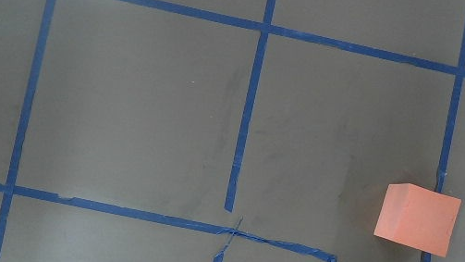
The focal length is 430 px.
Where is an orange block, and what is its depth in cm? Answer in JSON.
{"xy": [417, 217], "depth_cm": 44.0}
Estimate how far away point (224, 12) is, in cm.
49.0
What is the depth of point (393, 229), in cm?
44.6
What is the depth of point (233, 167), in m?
0.49
